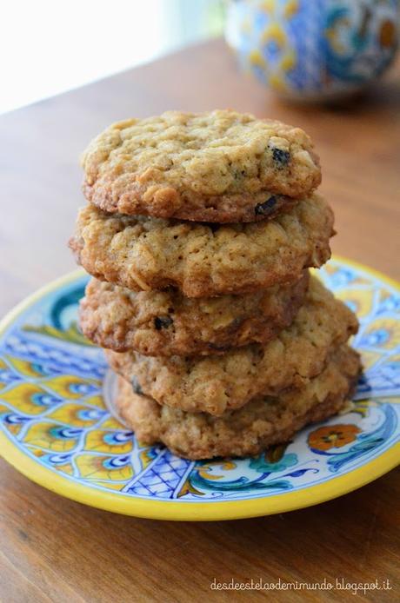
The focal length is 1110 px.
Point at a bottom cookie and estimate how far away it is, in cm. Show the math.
Position in the image: (243, 420)
Opposite edges: (136, 434), (351, 392)
Span in the image = √((351 − 136)² + (434 − 392)²) = 219 px
Actual span ≈ 6.7 cm
Depth = focal length × actual span / span in the image = 1110 × 6.7 / 219 = 34.0 cm
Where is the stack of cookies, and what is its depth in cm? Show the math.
Position in the image: (211, 280)
Opposite edges: (172, 113), (253, 452)
Span in the image = √((253 − 172)² + (452 − 113)²) = 349 px
Actual span ≈ 10.1 cm
Depth = focal length × actual span / span in the image = 1110 × 10.1 / 349 = 32.1 cm
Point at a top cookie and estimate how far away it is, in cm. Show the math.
Position in the image: (200, 166)
Opposite edges: (83, 168), (318, 164)
Span in the image = √((318 − 83)² + (168 − 164)²) = 235 px
Actual span ≈ 6.6 cm
Depth = focal length × actual span / span in the image = 1110 × 6.6 / 235 = 31.2 cm
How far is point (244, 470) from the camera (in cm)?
32.5
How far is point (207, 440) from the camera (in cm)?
33.1
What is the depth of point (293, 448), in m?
0.33
